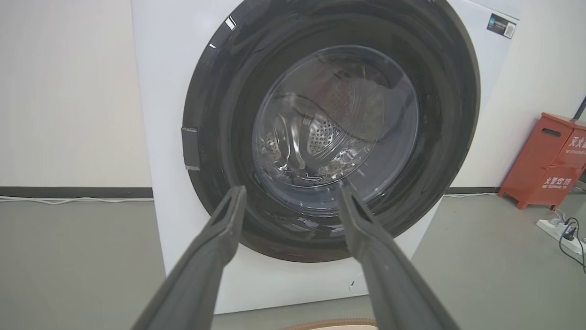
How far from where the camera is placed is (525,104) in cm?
88.6

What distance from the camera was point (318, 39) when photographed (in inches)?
11.52

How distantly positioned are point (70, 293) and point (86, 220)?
12.67 inches

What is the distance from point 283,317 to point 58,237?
80.3 cm

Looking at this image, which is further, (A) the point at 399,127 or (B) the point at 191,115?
(A) the point at 399,127

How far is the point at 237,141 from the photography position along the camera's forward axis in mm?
344

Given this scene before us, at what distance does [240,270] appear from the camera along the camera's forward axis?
0.50m

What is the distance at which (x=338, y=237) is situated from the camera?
0.45 m

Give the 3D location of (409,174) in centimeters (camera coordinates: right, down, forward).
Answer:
(22.6, 1.9, 43.6)

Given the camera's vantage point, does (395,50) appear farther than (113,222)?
No

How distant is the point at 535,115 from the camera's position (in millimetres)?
923

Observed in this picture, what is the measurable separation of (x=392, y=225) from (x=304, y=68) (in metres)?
0.34

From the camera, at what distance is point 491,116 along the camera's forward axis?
2.884 ft

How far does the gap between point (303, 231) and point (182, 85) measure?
12.75 inches

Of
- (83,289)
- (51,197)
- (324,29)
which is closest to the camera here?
(324,29)

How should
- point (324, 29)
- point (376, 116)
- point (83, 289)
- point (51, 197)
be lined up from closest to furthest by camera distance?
1. point (324, 29)
2. point (376, 116)
3. point (83, 289)
4. point (51, 197)

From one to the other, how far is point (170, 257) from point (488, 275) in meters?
0.95

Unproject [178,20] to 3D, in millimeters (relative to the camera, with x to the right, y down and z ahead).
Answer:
(-145, -182, 274)

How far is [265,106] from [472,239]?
3.181 ft

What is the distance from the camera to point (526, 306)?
2.067ft

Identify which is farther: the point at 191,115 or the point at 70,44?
the point at 70,44

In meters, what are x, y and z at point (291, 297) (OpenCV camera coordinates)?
(-0.004, 0.344, 0.587)

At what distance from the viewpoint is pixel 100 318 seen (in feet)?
1.78
